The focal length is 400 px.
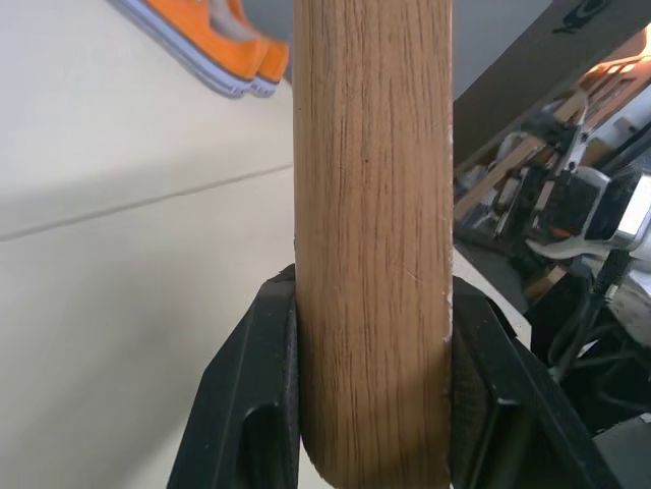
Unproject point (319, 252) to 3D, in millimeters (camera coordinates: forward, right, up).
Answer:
(75, -1, -1)

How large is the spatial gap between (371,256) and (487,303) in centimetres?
2.6

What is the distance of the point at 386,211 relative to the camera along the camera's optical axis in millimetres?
73

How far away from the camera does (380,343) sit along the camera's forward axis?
0.071 meters

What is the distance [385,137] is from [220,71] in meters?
0.474

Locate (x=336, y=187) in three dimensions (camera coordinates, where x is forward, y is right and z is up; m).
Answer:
(0.075, 0.002, 0.011)

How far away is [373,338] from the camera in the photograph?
71mm

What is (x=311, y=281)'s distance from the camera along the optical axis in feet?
0.246

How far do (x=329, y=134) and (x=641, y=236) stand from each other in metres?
0.269

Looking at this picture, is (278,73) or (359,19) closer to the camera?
(359,19)

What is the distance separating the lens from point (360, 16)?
0.246 ft

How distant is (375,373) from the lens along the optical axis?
2.79 inches

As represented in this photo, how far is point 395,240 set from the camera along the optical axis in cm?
7.2

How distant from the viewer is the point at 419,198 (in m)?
0.073

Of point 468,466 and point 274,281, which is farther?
point 274,281

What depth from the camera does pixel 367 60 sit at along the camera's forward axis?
2.96 inches

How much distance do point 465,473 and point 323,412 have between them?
2.5 cm

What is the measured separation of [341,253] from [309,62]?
0.124 feet

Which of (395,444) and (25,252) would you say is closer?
(395,444)

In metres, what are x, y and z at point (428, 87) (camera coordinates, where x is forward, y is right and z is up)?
(0.074, 0.019, 0.030)

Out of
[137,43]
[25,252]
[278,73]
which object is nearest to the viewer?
[25,252]

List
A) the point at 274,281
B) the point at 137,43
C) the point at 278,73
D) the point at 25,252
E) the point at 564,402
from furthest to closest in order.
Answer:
the point at 278,73, the point at 137,43, the point at 25,252, the point at 274,281, the point at 564,402
